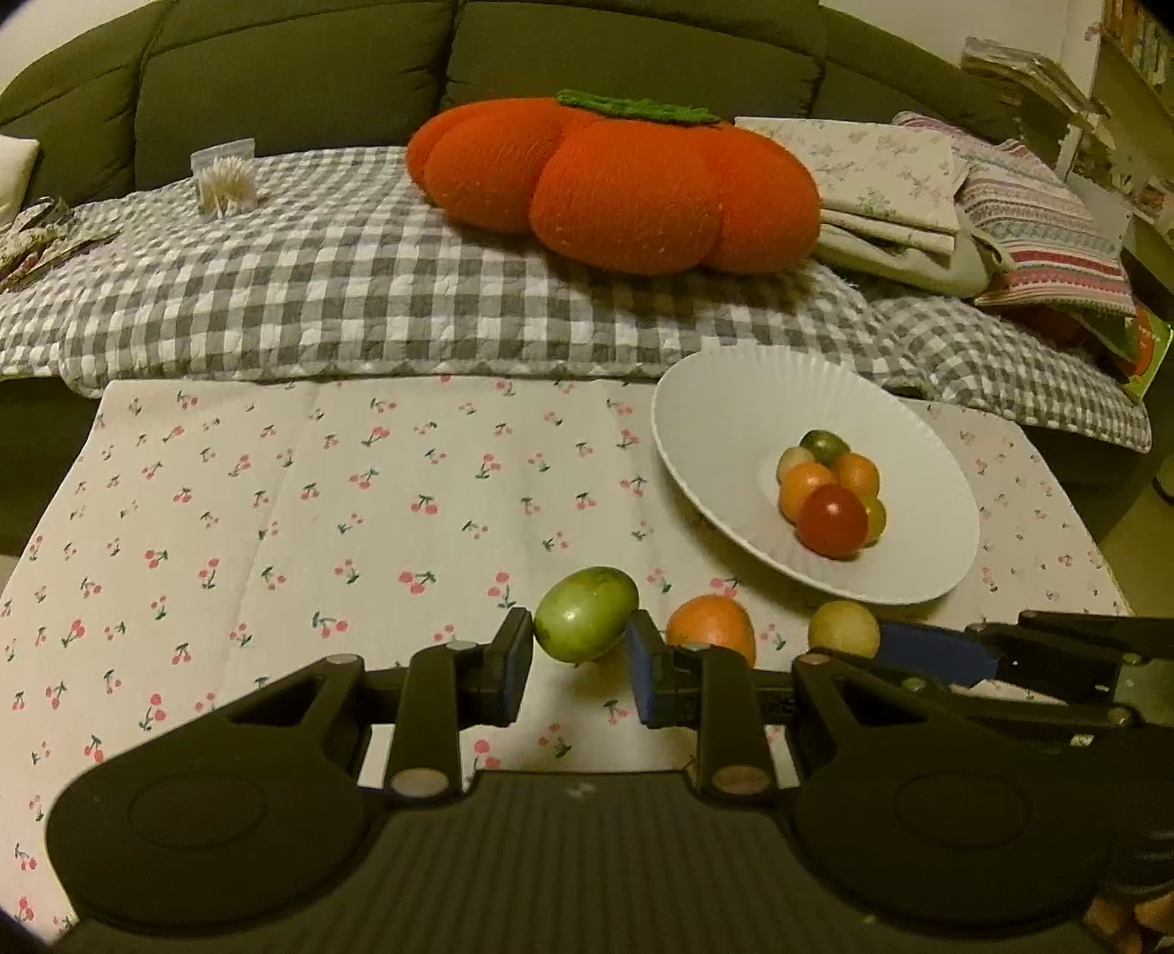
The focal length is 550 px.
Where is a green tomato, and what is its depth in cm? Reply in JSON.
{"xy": [580, 617], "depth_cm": 15.8}
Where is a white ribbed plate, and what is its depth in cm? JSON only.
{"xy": [727, 409], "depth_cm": 33.2}
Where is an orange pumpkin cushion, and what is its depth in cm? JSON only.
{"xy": [637, 197], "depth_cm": 31.0}
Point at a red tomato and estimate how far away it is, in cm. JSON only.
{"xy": [833, 518], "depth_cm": 24.5}
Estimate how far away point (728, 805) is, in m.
0.056
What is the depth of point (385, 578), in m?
0.244
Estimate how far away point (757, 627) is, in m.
0.248
